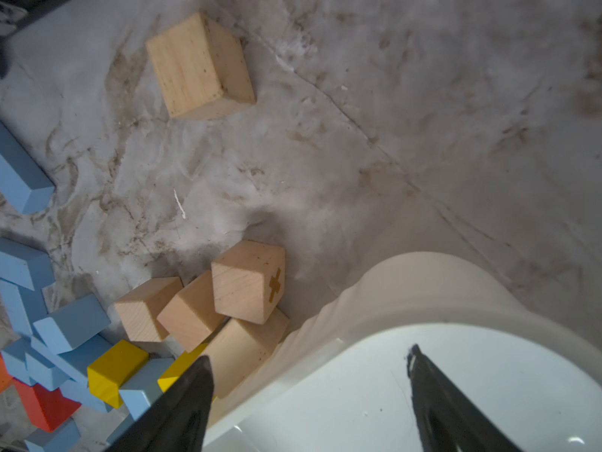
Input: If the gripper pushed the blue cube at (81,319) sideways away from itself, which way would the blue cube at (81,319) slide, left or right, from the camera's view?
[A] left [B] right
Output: A
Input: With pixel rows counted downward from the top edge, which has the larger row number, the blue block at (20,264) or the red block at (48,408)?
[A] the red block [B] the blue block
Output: A
